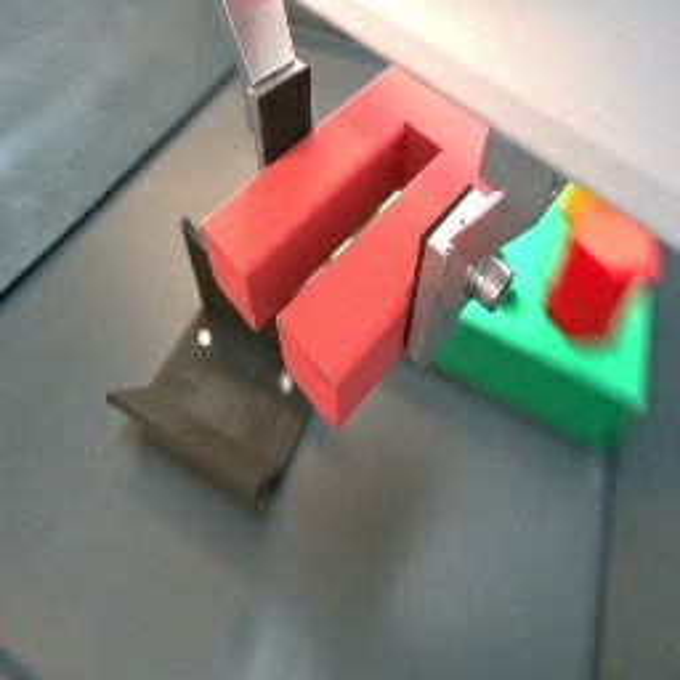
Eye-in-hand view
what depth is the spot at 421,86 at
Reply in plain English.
17.0 cm or so.

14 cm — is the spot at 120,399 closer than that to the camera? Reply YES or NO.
NO

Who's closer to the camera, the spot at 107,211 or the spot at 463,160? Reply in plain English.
The spot at 463,160 is nearer the lens.

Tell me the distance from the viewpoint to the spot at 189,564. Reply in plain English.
I'd say 26.3 cm.

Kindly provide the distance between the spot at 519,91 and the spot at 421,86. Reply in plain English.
Estimated: 11.9 cm.

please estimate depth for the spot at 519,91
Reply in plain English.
It's 6.3 cm away.

